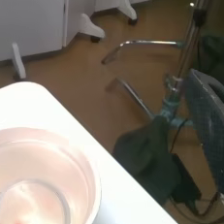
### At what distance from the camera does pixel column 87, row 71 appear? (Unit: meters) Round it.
Maybe 1.47 m.

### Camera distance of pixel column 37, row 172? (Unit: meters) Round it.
It's roughly 0.16 m from the lens.

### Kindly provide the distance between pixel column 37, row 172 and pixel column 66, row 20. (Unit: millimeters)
Approximately 1307 mm.

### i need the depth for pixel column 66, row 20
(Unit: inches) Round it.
About 54 in from the camera.

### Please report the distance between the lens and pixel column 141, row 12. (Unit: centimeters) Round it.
189 cm from the camera.

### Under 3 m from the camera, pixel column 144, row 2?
Yes

